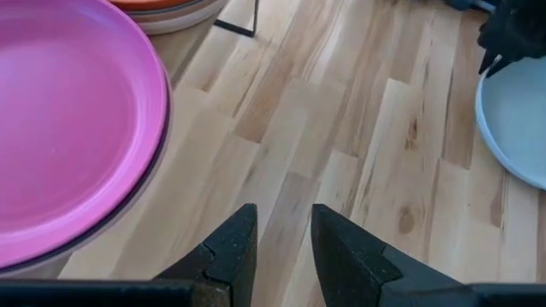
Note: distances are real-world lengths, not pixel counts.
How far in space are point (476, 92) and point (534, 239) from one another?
214 millimetres

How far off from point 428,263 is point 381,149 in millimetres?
147

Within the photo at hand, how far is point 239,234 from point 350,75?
0.429m

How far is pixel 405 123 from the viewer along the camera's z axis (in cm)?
44.3

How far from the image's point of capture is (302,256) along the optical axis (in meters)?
0.354

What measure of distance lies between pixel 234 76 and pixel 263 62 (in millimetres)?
50

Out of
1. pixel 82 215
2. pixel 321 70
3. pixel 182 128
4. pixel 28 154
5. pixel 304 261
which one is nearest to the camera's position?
pixel 82 215

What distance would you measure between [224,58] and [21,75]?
0.276m

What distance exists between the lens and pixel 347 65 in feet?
1.562

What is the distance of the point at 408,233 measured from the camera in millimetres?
378

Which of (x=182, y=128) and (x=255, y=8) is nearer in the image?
(x=182, y=128)

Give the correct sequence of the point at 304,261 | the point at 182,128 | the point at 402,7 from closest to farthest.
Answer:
1. the point at 304,261
2. the point at 182,128
3. the point at 402,7

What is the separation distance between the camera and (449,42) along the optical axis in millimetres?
518

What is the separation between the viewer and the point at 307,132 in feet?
1.381

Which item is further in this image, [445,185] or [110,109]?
[445,185]

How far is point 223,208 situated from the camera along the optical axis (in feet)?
1.202

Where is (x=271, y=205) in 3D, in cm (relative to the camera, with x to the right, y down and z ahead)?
(-0.2, 6.1, 37.4)

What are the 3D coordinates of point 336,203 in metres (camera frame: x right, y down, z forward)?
(0.076, 0.060, 0.384)

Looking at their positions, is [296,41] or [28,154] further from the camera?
[296,41]

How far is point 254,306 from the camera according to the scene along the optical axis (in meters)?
0.327

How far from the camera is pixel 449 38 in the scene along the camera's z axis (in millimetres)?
522

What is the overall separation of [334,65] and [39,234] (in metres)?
0.414

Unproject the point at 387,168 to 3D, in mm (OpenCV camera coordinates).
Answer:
(146, 20, 412)
